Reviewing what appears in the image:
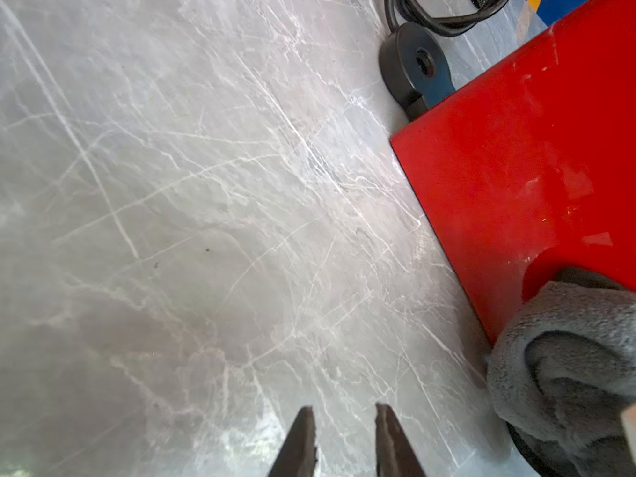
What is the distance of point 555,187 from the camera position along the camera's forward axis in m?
0.161

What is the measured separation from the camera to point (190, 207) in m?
0.146

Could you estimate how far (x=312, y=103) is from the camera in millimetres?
191

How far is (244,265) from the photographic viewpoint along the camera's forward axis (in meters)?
0.153

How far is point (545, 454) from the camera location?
0.192 meters

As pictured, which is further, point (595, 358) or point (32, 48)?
point (595, 358)

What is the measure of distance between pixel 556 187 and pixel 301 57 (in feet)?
0.535

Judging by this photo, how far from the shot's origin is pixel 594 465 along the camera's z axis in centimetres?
14.8

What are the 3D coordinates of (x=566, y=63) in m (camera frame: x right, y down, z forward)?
(0.117, -0.077, 0.138)

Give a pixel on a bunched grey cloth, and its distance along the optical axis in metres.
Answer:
(588, 356), 0.155 metres

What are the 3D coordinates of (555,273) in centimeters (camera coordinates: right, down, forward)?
(14.7, 2.0, 18.0)

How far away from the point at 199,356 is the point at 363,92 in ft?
0.589

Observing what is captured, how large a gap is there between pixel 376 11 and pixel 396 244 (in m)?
0.169

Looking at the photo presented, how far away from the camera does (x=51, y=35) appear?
135mm

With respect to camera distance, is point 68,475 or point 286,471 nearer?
point 286,471

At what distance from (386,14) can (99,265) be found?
0.778ft

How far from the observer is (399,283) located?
0.199m

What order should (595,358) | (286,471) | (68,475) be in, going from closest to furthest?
(286,471) → (68,475) → (595,358)
